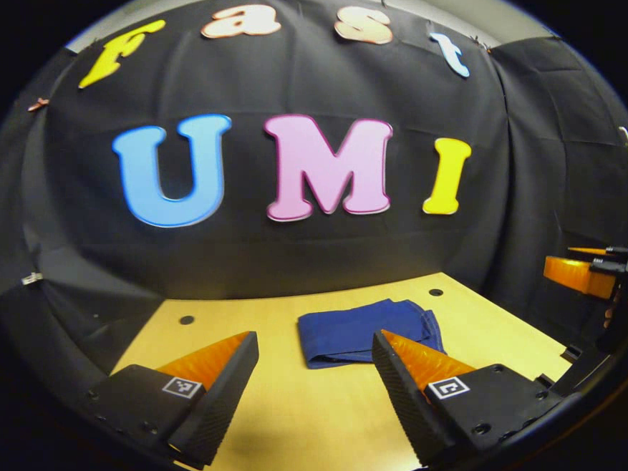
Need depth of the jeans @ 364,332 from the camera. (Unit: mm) Approximately 553 millimeters.
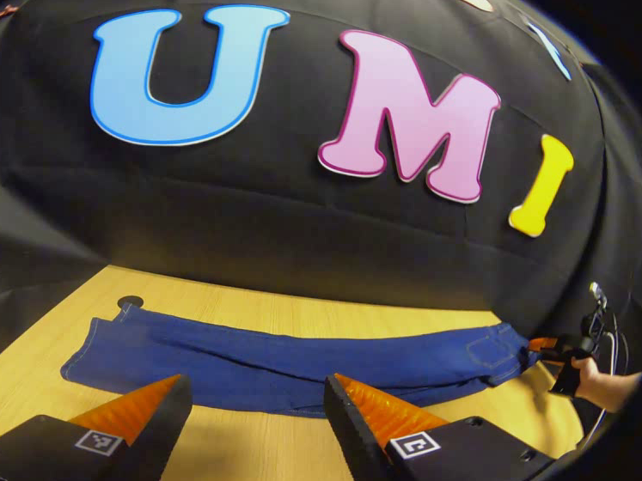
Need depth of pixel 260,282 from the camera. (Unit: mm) Approximately 587 millimeters.
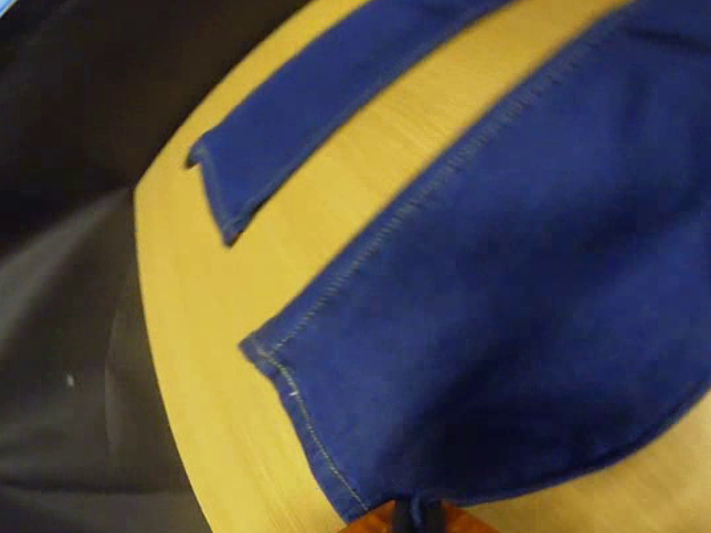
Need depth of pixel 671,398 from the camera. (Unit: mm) Approximately 107 millimeters.
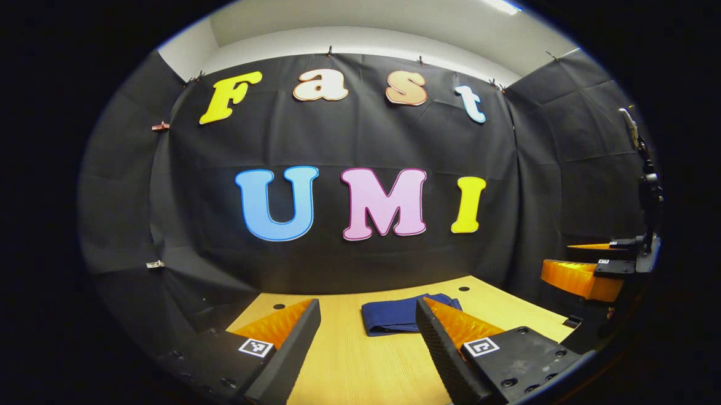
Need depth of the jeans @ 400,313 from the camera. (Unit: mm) Approximately 628 millimeters.
